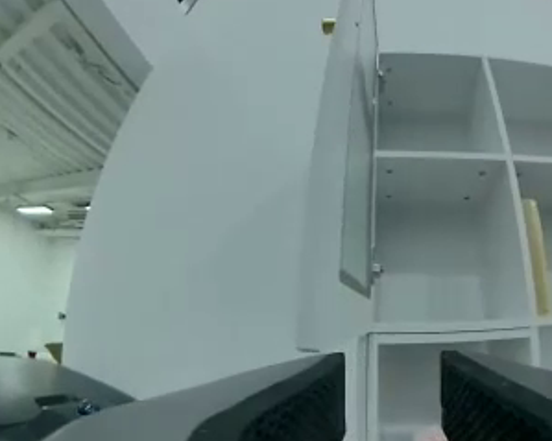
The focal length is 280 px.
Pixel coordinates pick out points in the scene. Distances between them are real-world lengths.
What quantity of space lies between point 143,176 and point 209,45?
2.474ft

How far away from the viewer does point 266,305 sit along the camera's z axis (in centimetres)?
75.7

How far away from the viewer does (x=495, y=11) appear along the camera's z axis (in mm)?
867

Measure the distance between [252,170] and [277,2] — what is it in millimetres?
1107

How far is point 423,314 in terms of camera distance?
57.5 cm

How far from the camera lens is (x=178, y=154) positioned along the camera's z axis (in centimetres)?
110.7

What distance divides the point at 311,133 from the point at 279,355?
0.672 m

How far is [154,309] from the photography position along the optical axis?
901 mm

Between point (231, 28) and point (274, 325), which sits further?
point (231, 28)

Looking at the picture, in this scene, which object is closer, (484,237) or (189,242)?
(484,237)

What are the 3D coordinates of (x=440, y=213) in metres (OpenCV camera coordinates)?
(0.420, -0.021, 0.637)

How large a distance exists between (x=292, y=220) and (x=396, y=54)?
0.532 m

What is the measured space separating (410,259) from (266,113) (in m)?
0.724

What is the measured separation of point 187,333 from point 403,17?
1.480 meters

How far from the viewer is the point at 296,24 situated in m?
1.207

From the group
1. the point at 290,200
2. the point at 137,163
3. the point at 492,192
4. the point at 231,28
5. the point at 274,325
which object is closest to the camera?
the point at 492,192

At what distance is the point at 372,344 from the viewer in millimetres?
396

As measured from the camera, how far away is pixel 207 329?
801mm

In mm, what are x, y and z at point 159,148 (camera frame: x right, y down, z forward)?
(-473, -279, 1164)

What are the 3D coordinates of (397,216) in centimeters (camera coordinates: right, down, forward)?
(31.3, -1.0, 68.2)

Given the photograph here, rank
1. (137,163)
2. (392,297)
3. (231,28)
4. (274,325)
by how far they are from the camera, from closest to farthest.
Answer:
1. (392,297)
2. (274,325)
3. (137,163)
4. (231,28)

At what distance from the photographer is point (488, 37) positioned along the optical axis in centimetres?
81.5

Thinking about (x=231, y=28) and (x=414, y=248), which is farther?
(x=231, y=28)
